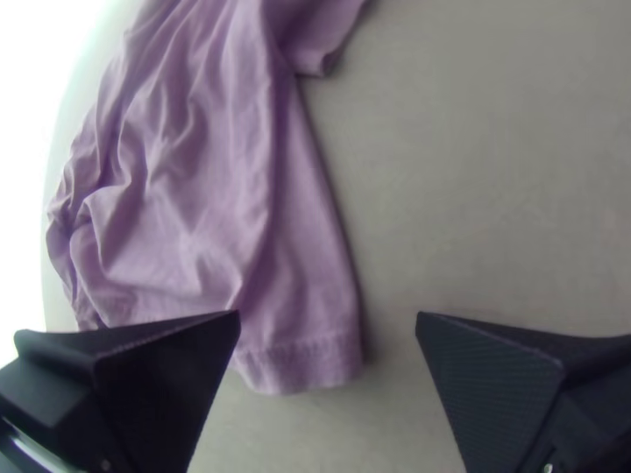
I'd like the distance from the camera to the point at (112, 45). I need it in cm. The depth is 22.9 cm.
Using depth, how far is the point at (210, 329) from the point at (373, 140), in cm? Straight line: 9.7 cm.
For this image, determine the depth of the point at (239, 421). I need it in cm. Estimated at 15.4 cm.
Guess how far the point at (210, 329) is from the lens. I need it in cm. Close to 8.4 cm.
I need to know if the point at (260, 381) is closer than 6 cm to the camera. Nope
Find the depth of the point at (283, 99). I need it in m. The point at (283, 99) sits about 0.136 m away.
